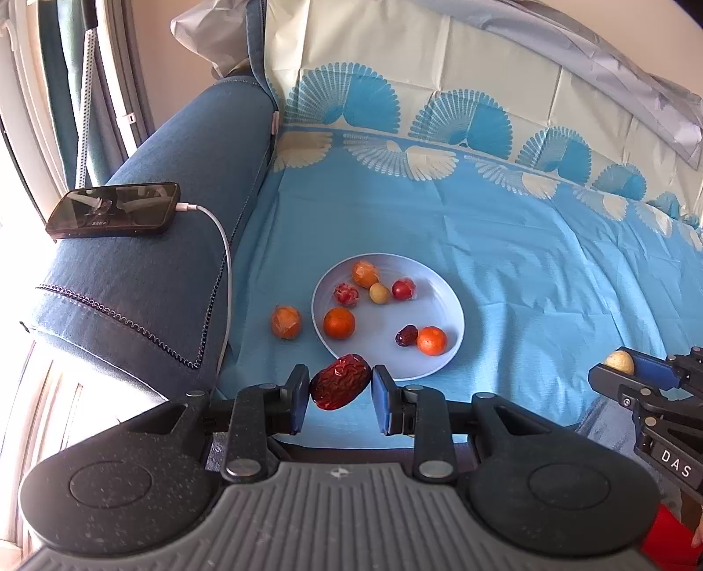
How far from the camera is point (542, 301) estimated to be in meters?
0.462

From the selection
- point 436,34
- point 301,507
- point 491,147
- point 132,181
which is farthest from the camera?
point 491,147

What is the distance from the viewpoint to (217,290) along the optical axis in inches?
14.89

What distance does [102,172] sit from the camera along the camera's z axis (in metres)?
0.658

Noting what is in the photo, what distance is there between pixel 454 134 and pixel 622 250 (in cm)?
51.0

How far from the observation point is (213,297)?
36.8cm

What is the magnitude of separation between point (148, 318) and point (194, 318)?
2.59 inches

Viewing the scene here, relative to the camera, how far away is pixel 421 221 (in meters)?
0.563

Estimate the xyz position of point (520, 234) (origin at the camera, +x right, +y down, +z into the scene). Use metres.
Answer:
(0.347, -0.116, 0.566)

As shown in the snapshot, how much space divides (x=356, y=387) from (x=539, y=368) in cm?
36.9

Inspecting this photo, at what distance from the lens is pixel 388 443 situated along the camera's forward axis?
0.333m

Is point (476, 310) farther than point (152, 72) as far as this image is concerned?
No

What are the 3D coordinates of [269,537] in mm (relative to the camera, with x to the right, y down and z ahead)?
(-12, 40, 41)

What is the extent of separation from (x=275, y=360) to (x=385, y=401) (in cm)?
27.8

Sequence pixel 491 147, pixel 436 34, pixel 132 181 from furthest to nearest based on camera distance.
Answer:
1. pixel 491 147
2. pixel 436 34
3. pixel 132 181

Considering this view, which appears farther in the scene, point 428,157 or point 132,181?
point 428,157

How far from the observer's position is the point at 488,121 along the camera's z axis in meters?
0.656

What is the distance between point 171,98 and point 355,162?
675 mm

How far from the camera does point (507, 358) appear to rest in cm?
39.0

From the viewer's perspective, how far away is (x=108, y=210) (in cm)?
27.6

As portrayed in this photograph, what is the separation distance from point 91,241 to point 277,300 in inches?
9.49

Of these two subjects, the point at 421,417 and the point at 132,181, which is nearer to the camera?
the point at 421,417

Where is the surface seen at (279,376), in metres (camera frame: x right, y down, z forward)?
(-0.071, 0.093, 0.358)
